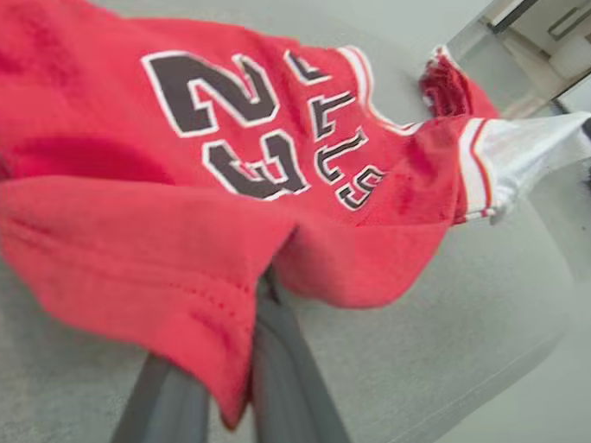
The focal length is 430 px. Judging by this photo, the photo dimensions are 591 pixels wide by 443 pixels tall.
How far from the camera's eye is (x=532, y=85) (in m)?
4.231

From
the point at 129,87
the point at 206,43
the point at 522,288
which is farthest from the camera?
the point at 522,288

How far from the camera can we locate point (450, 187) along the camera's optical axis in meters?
0.285

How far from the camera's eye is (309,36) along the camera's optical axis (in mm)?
461

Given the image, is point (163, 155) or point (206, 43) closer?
point (163, 155)

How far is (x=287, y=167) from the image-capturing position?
0.817 feet

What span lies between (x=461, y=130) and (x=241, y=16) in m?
0.218

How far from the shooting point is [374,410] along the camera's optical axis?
0.272m

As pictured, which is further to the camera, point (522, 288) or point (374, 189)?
point (522, 288)

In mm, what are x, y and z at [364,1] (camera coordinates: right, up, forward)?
(154, 503, 993)

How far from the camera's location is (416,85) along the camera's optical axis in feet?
1.978

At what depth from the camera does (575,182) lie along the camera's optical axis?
2.789 meters

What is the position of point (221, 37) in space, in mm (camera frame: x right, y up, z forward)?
(-42, 105, 236)

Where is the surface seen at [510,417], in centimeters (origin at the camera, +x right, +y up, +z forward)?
(48.4, -44.8, 104.3)

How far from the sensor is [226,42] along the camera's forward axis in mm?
237

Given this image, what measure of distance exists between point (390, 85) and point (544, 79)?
467.0 centimetres

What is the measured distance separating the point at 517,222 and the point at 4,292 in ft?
1.905

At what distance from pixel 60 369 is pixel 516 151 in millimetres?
304

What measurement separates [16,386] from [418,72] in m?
0.636

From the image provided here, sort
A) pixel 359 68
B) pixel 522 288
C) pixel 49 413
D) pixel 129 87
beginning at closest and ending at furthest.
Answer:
pixel 49 413
pixel 129 87
pixel 359 68
pixel 522 288

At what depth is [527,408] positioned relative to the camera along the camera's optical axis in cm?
110.8

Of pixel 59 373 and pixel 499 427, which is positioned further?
pixel 499 427
